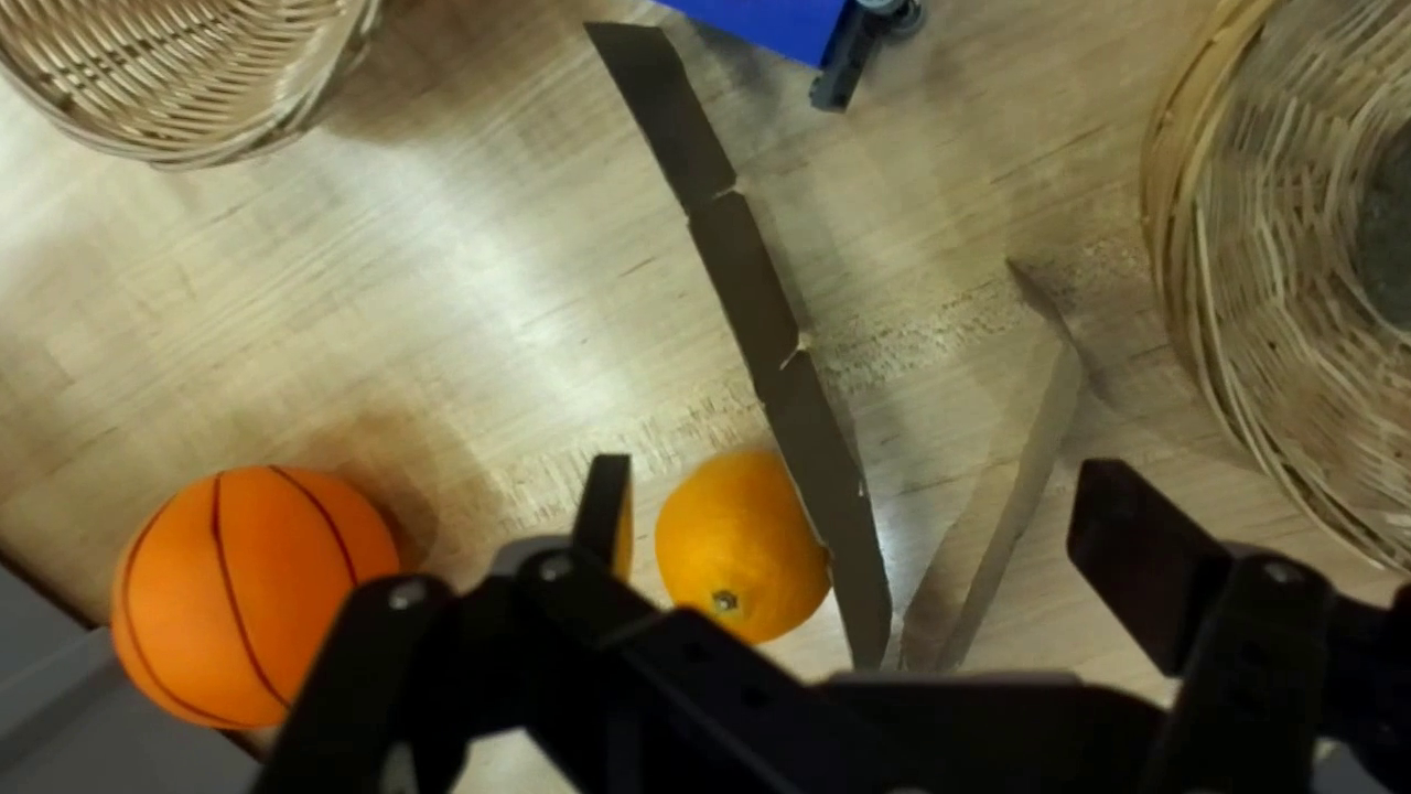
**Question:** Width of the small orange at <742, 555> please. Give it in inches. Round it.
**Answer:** The small orange at <742, 555>: about 2 in.

